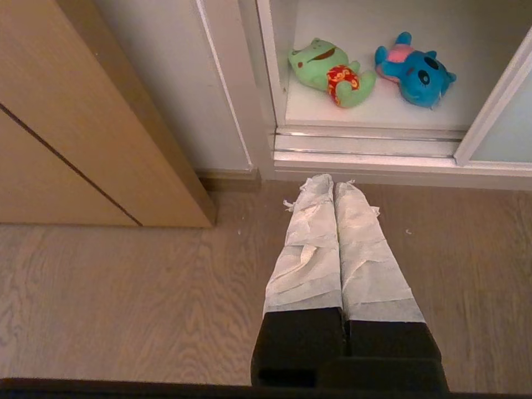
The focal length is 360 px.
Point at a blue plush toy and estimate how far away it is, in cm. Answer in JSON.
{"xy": [414, 68], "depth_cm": 72.3}
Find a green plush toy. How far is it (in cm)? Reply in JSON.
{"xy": [331, 72], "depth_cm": 75.2}
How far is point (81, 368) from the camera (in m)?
0.680
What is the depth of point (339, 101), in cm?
76.1
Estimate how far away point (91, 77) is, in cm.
37.7
